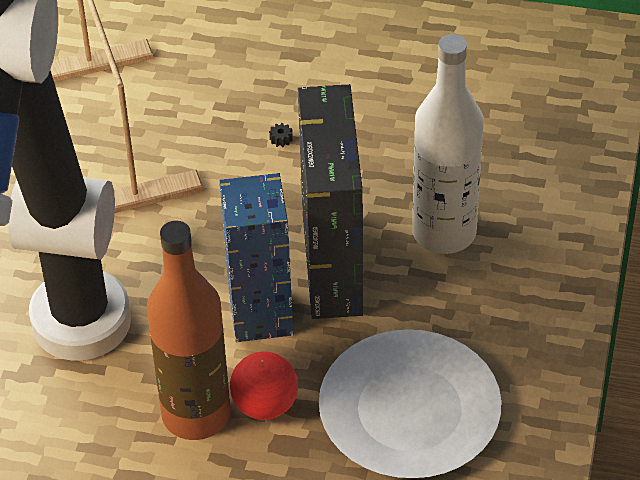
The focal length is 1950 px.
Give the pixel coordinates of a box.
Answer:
[331,201]

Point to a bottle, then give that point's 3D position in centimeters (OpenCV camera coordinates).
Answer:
[187, 342], at (-13.4, 10.4, 197.5)

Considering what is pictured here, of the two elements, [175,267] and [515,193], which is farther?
[515,193]

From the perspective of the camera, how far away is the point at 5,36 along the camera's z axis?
1659mm

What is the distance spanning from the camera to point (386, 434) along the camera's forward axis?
6.895 feet

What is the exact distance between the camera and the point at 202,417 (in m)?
2.08

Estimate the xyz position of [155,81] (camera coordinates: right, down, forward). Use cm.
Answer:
(-20.8, -20.1, 246.5)

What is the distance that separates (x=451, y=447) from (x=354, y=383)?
0.14 metres

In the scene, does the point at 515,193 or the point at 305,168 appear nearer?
the point at 305,168

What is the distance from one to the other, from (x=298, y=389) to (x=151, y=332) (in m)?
0.22

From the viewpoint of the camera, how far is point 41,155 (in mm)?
1909

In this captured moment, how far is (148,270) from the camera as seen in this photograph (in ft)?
7.42

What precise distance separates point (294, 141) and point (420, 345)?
357mm

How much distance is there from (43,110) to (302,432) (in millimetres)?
485

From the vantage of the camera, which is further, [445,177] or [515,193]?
[515,193]

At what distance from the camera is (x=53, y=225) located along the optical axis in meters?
2.02

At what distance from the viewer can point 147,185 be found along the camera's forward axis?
2.33 meters

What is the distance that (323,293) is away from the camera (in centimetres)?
217.7

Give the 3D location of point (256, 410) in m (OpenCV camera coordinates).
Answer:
(-0.068, 0.182, 2.083)
